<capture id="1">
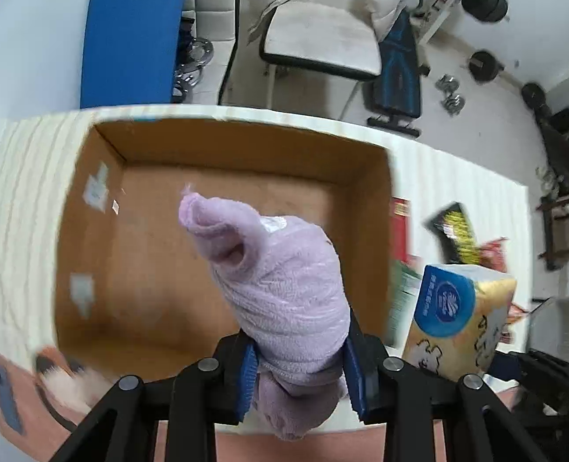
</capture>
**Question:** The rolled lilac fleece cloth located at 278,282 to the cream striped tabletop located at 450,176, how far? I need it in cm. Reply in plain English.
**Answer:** The estimated distance from the cream striped tabletop located at 450,176 to the rolled lilac fleece cloth located at 278,282 is 44.3 cm.

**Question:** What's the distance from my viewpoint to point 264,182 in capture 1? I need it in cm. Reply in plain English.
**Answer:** Seen from the camera, point 264,182 in capture 1 lies at a depth of 34.8 cm.

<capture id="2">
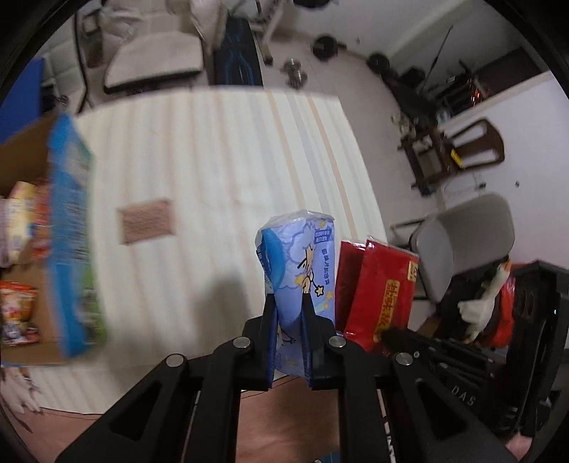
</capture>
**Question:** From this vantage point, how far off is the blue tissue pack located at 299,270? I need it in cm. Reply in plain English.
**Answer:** The blue tissue pack located at 299,270 lies at roughly 10.3 cm from the camera.

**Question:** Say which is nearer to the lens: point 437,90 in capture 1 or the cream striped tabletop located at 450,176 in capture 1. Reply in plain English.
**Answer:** In the comparison between point 437,90 in capture 1 and the cream striped tabletop located at 450,176 in capture 1, the closer to the camera is the cream striped tabletop located at 450,176 in capture 1.

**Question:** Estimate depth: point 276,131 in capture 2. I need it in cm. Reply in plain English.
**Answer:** The z-distance from the camera to point 276,131 in capture 2 is 32.8 cm.

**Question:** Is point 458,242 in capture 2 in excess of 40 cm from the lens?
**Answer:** Yes

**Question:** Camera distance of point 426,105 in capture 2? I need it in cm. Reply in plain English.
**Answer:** The camera sees point 426,105 in capture 2 at a depth of 199.5 cm.

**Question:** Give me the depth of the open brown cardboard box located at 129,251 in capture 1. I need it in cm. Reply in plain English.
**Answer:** The open brown cardboard box located at 129,251 in capture 1 lies at roughly 30.9 cm from the camera.

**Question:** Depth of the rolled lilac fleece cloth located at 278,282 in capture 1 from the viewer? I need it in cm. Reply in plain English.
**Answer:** The camera sees the rolled lilac fleece cloth located at 278,282 in capture 1 at a depth of 8.4 cm.

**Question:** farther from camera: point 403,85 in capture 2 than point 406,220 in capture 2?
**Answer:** Yes

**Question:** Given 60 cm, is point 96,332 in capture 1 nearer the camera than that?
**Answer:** Yes

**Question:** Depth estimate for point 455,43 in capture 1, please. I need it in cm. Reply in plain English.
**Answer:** Point 455,43 in capture 1 lies at roughly 143.2 cm from the camera.

